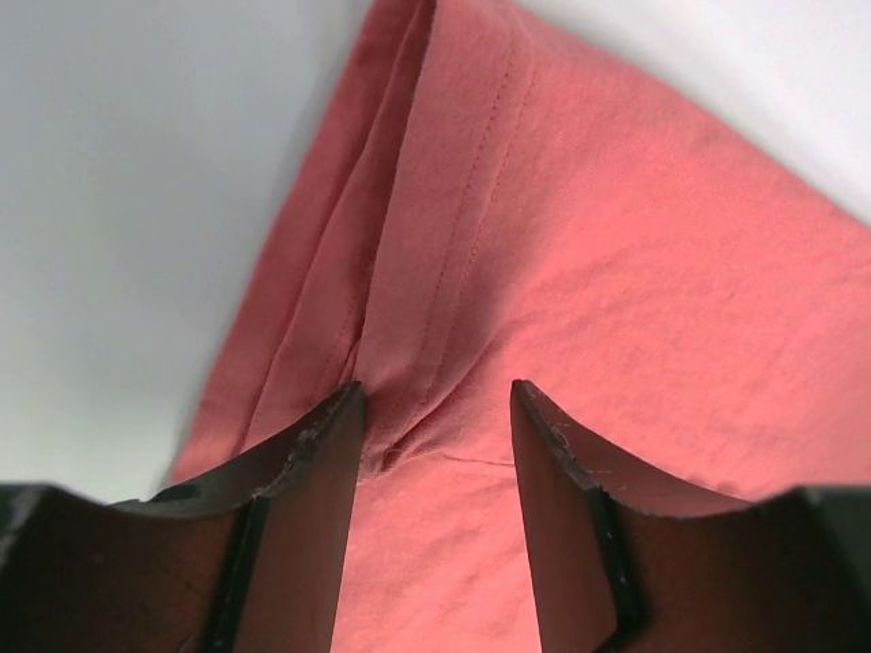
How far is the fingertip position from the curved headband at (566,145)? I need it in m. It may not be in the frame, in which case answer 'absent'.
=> absent
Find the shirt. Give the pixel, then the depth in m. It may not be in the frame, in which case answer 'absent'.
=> (613,246), 0.162 m
